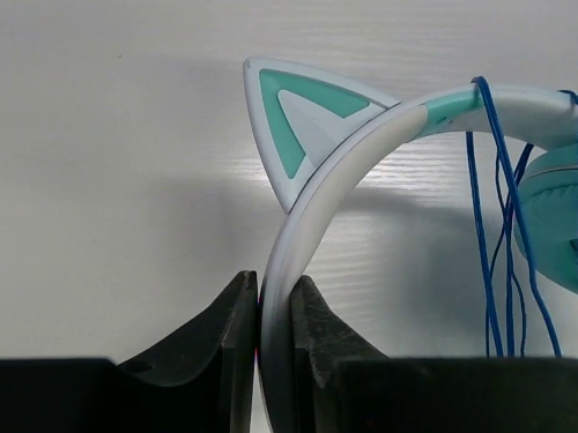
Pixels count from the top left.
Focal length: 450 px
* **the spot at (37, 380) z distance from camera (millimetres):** 33
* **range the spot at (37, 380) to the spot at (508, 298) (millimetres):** 234
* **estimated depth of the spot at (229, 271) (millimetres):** 210
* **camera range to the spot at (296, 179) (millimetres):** 141
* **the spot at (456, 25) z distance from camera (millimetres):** 253
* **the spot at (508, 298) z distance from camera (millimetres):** 226
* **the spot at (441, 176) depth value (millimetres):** 236
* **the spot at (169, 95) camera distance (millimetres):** 220
